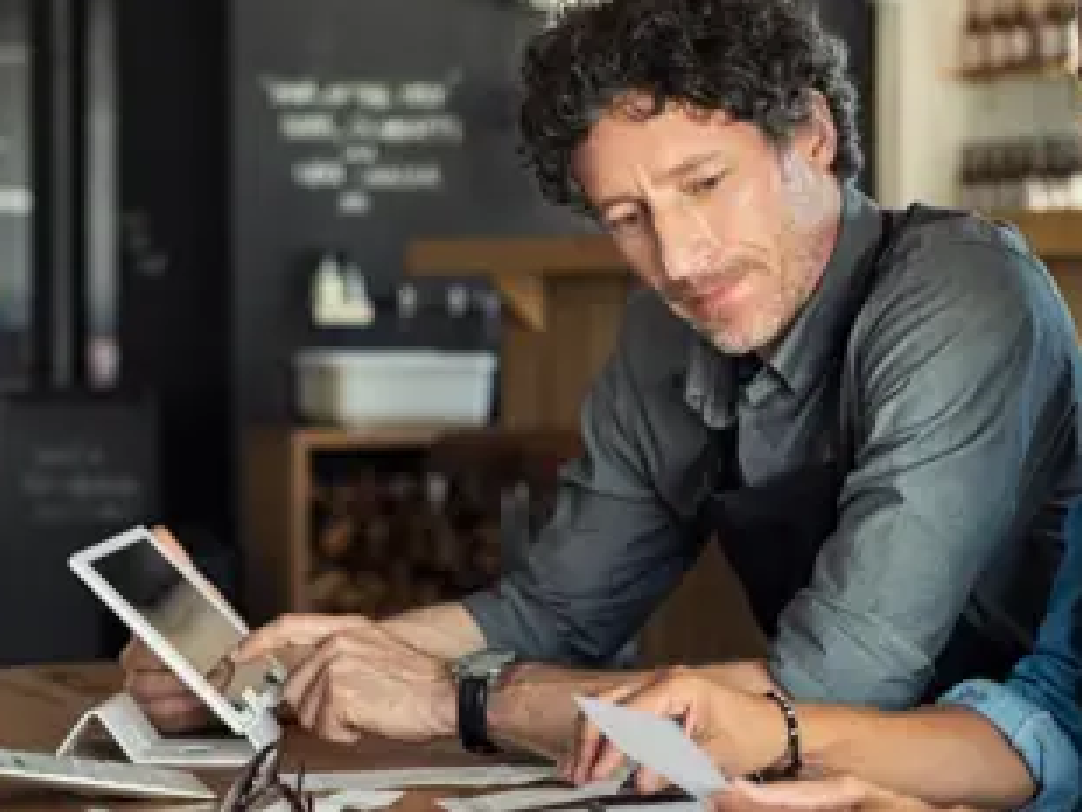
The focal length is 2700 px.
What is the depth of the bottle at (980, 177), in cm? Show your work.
Edges: (977, 143), (982, 211)
Real span: about 20.3 cm
Span in pixels = sqrt((982 - 977)^2 + (211 - 143)^2) = 68 px
Depth = focal length * real span / span in pixels = 2700 * 20.3 / 68 = 806.0 cm
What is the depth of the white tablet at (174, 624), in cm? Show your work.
Edges: (92, 543), (279, 736)
Real span: about 22.5 cm
Span in pixels = sqrt((279 - 92)^2 + (736 - 543)^2) = 269 px
Depth = focal length * real span / span in pixels = 2700 * 22.5 / 269 = 225.8 cm
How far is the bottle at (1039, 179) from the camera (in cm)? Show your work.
Edges: (1033, 139), (1041, 211)
Real span: about 21.1 cm
Span in pixels = sqrt((1041 - 1033)^2 + (211 - 139)^2) = 72 px
Depth = focal length * real span / span in pixels = 2700 * 21.1 / 72 = 791.3 cm
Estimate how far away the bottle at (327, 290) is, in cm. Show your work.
Edges: (327, 253), (327, 328)
Real span: about 22.1 cm
Span in pixels = 328 - 253 = 75 px
Depth = focal length * real span / span in pixels = 2700 * 22.1 / 75 = 795.6 cm
